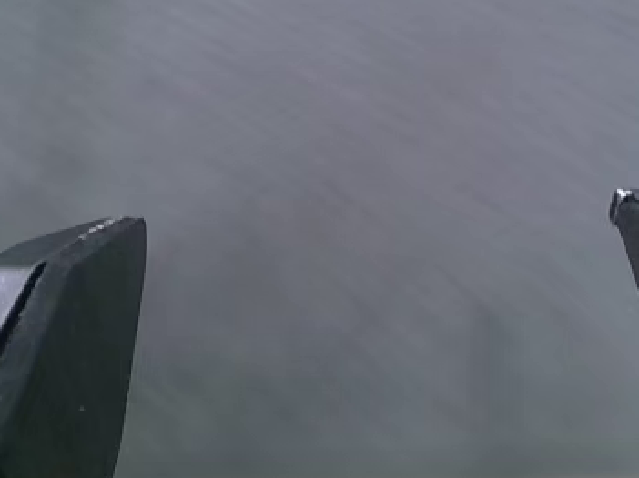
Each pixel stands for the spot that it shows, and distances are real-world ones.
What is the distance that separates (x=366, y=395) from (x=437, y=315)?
0.021 metres

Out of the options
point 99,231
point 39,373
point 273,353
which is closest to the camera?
point 39,373

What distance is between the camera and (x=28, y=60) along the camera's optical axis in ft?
0.451

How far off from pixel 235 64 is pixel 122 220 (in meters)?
0.058

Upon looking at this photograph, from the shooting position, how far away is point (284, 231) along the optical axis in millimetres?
134

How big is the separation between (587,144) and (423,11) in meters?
0.048

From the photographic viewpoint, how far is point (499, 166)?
151mm

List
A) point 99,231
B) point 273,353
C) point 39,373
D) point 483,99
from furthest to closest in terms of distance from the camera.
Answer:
point 483,99 > point 273,353 > point 99,231 > point 39,373

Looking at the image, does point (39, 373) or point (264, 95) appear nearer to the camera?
point (39, 373)

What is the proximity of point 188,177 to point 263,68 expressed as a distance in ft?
0.100

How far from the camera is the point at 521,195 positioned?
0.149 metres

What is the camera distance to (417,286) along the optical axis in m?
0.135

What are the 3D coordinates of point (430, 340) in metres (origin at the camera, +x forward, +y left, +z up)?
(0.131, -0.020, -0.018)

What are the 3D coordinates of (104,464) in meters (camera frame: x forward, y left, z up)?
(0.083, 0.024, -0.025)

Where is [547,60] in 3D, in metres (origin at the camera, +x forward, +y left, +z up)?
(0.169, -0.055, 0.043)

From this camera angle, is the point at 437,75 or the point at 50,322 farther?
the point at 437,75

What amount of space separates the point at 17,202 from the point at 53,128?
0.016m

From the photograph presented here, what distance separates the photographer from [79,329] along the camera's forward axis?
0.075 m

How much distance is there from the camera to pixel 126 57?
5.58 inches

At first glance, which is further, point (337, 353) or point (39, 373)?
point (337, 353)

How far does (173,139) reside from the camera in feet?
0.450

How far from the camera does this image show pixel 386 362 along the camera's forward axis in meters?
0.127
